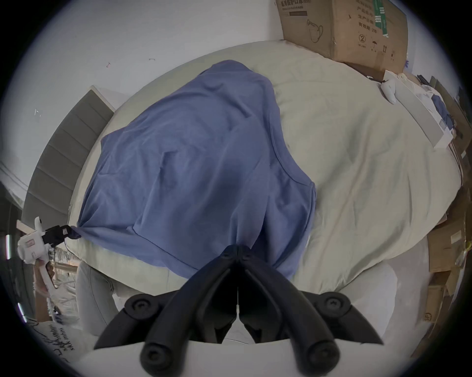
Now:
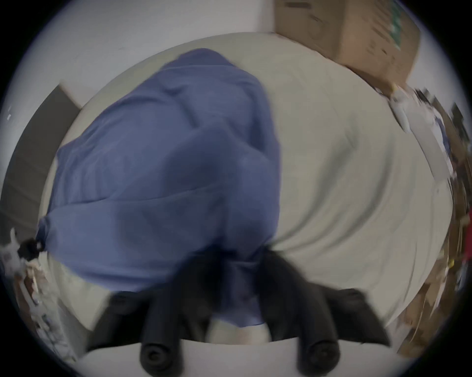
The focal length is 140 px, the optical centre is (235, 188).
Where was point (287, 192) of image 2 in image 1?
[284, 127]
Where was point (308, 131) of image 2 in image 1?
[298, 102]
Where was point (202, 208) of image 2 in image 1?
[238, 136]
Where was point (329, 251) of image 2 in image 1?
[315, 155]
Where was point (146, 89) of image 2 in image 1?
[192, 88]
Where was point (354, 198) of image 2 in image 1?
[331, 131]
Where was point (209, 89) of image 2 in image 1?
[237, 86]
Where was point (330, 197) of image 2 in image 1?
[312, 130]
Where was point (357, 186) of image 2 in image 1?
[333, 126]
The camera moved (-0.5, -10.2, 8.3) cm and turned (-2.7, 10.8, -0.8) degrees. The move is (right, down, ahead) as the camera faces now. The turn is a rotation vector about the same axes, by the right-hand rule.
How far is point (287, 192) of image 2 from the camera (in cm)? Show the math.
Match in image 1: (284, 127)
Lens distortion: too large to triangulate
Depth ≈ 11.2 cm
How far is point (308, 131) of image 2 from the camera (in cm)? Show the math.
Match in image 1: (298, 102)
Lens distortion: too large to triangulate
Depth ≈ 13.2 cm
